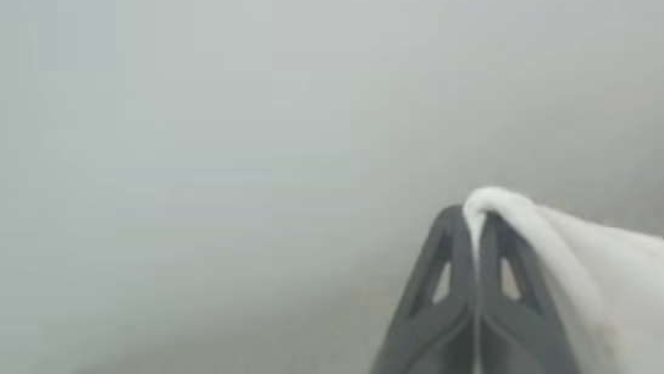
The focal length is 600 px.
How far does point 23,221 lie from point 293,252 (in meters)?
0.226

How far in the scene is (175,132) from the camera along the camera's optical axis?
59.1 cm

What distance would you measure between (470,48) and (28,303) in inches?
17.27

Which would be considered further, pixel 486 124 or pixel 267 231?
pixel 267 231

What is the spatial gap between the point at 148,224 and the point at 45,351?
0.439 feet

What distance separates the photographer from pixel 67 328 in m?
0.591

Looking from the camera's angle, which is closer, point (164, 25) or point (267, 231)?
point (164, 25)

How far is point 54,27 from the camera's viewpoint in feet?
1.812

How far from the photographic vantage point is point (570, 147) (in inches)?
22.75

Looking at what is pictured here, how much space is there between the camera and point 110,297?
60.9 centimetres

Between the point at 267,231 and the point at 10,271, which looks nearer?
the point at 10,271

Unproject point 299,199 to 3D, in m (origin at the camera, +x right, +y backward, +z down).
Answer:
(-0.029, -0.619, 0.012)

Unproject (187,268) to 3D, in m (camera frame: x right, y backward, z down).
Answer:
(-0.138, -0.655, 0.081)

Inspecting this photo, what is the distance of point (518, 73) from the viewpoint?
54.5cm

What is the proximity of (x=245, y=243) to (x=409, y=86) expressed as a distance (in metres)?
0.232

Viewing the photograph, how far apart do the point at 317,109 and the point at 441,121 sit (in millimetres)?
115

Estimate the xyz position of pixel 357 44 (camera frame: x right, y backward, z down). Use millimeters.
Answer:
(23, -542, -127)

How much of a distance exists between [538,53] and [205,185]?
1.114 feet

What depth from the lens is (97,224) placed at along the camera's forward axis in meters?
0.598

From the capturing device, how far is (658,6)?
50.5cm

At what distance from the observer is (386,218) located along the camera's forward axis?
2.050ft
